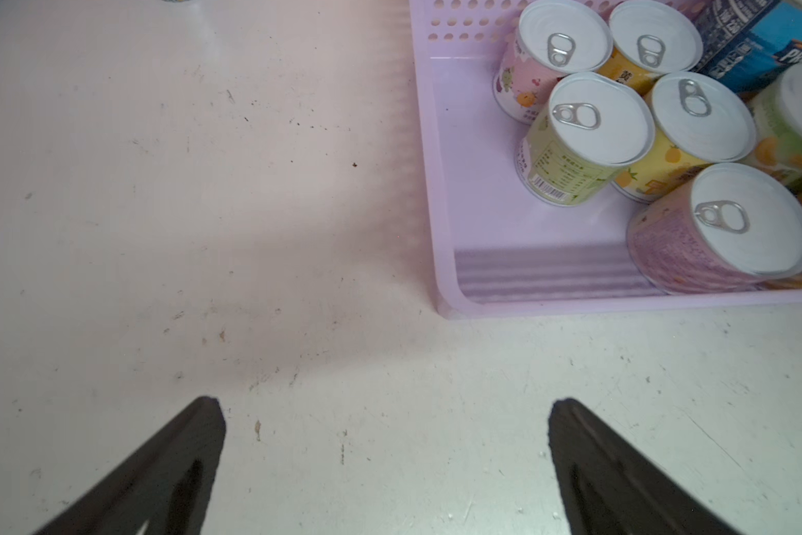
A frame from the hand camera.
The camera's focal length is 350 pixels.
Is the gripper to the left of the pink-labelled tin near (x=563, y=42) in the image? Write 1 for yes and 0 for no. 1
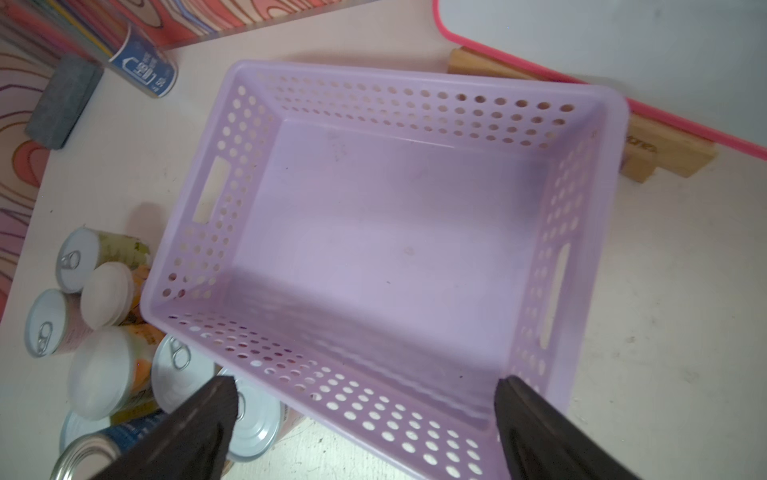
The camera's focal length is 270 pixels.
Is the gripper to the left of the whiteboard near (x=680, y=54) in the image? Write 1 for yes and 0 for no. 1
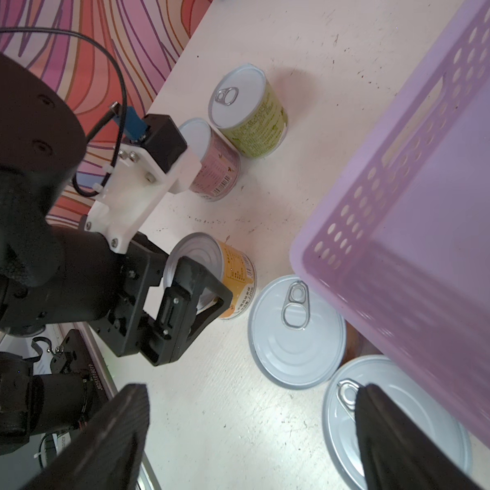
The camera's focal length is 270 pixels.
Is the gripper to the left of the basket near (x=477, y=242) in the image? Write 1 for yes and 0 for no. 1
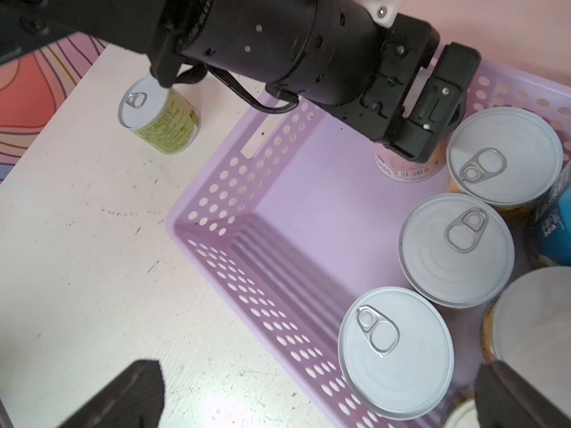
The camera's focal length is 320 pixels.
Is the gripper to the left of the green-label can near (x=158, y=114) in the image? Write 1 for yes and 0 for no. 0
